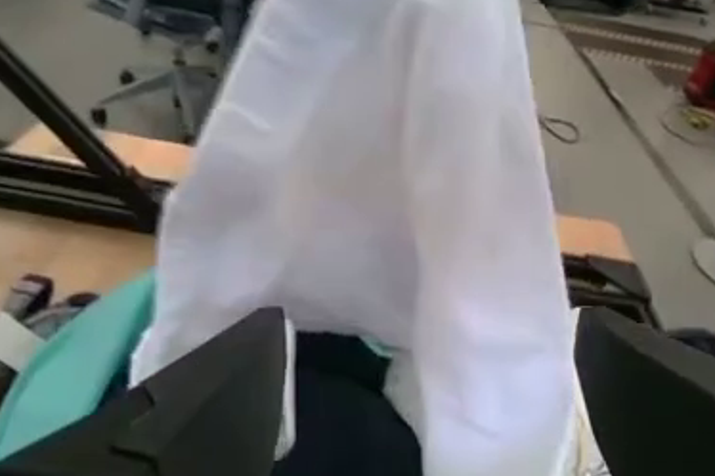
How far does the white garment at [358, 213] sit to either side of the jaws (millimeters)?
left: 15
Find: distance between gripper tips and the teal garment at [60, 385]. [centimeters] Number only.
31.8
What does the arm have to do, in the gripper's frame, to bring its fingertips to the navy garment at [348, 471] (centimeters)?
left: 2.4, down: 16.3, forward: 15.5
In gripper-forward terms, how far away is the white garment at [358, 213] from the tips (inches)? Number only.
1.8
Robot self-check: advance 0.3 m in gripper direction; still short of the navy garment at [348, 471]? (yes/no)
no
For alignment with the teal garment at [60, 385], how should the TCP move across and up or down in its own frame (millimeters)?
left: 191, down: 148
